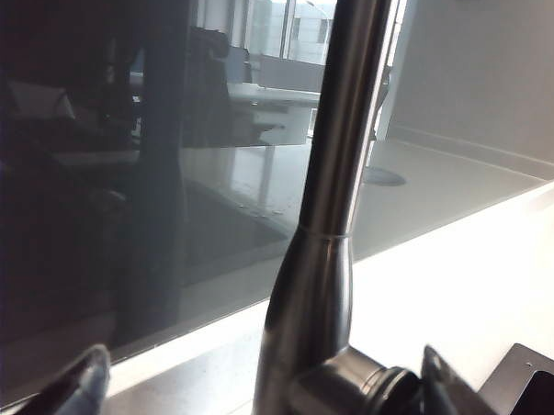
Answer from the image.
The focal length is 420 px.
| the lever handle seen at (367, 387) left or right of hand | Right. |
